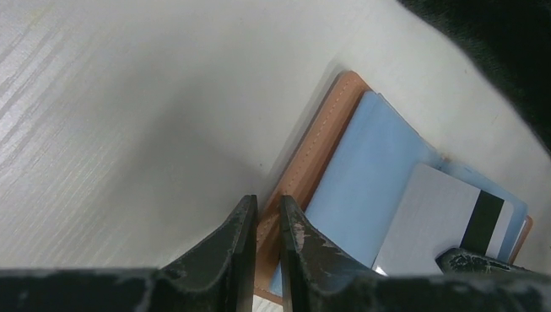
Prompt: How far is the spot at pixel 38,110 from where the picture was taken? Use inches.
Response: Estimated at 4.5 in.

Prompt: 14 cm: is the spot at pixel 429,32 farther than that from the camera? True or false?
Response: true

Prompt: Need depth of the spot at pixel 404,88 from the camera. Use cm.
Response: 18.0 cm, roughly.

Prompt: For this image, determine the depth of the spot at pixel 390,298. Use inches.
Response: Somewhere near 1.2 in.

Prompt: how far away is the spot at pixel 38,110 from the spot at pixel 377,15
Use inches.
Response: The distance is about 5.6 in.

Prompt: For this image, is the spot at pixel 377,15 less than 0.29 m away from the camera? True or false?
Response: true

